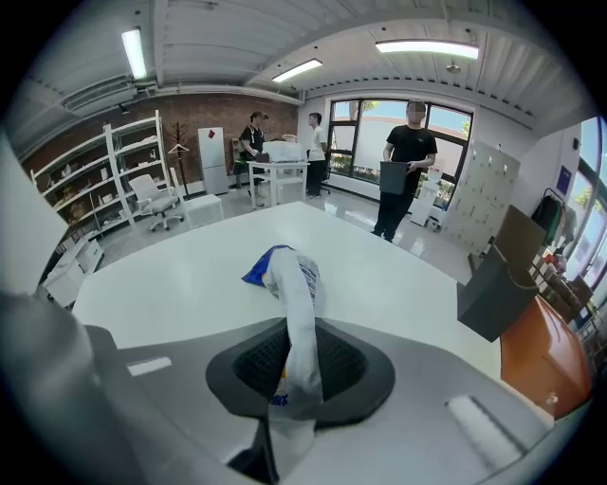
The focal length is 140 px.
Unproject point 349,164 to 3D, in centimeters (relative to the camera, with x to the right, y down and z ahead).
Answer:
(126.0, -229.2, 351.5)

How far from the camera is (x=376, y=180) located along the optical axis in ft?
10.419

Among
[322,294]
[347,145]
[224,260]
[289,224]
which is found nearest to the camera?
[322,294]

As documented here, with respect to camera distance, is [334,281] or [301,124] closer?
[334,281]

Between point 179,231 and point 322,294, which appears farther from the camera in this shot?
point 179,231

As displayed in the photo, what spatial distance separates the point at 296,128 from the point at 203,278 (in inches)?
211.03

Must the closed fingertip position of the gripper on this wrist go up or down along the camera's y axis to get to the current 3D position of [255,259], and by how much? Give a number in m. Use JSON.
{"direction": "up", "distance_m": 0.036}

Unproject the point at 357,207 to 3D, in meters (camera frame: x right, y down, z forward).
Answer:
(1.080, -0.804, 2.740)

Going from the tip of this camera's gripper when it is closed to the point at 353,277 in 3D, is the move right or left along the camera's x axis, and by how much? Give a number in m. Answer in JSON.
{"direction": "right", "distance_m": 0.076}

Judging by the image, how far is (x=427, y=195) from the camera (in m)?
2.031

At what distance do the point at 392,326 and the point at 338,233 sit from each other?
0.644ft

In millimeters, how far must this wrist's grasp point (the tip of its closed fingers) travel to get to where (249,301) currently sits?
69

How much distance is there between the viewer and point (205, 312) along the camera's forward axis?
132 mm

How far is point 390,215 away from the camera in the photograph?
4.726 ft

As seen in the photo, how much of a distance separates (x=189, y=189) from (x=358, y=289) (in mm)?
4212

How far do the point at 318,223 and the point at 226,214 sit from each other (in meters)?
2.279

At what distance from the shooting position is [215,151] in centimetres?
241.4

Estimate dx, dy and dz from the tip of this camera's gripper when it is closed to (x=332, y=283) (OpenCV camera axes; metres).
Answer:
(0.044, -0.006, 0.075)

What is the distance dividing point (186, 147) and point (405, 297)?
13.950 feet

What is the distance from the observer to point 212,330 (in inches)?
4.63

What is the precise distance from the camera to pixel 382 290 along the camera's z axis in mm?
174

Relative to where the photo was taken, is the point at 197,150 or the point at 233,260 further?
the point at 197,150

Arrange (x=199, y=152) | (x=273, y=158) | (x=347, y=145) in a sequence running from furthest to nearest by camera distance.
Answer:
1. (x=347, y=145)
2. (x=199, y=152)
3. (x=273, y=158)

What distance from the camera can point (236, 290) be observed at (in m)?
0.161

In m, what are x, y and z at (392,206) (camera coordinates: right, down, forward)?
(0.940, -0.443, 1.351)

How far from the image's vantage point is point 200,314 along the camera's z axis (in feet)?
0.420

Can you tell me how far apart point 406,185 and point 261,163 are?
1.643m
